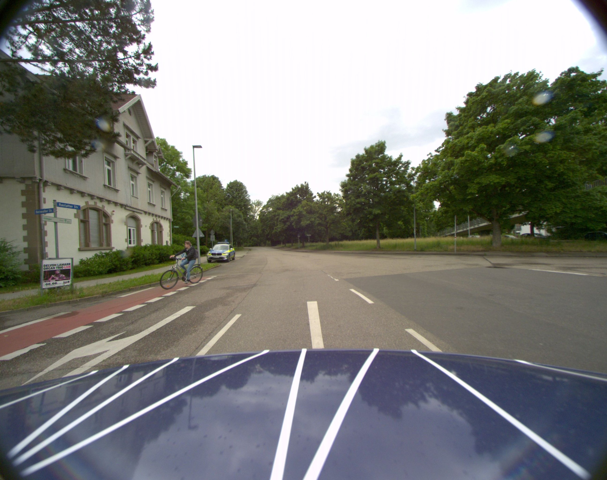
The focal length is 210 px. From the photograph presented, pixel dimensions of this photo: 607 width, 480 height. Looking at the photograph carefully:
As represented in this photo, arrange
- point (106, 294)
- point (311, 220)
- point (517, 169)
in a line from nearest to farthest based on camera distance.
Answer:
1. point (106, 294)
2. point (517, 169)
3. point (311, 220)

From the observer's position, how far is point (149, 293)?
794 centimetres

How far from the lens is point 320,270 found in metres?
11.6

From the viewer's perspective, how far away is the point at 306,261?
16839 mm

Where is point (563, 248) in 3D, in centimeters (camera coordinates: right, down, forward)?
(1903, 46, 1565)

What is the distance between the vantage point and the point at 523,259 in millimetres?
13286

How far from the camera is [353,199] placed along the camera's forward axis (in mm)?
22884

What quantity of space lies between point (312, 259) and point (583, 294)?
14.1 metres

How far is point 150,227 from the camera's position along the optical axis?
20.7 metres

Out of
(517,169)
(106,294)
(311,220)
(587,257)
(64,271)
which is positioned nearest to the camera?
(64,271)

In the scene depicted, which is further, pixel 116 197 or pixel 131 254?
pixel 116 197

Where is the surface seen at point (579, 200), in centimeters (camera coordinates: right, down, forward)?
(1833, -279, 1423)

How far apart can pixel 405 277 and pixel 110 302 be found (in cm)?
1030

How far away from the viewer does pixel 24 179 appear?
949 cm

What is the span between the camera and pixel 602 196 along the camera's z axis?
15156 millimetres

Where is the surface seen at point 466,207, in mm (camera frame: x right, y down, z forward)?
(12728, -2745, 16769)

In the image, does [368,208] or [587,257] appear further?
[368,208]

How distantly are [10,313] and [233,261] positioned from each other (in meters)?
14.9

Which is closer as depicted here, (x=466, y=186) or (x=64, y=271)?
(x=64, y=271)

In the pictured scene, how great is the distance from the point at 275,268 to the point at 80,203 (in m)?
11.8

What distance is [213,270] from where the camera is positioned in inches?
560

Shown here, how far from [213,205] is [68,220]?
84.4 feet

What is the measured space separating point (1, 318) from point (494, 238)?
90.6 ft
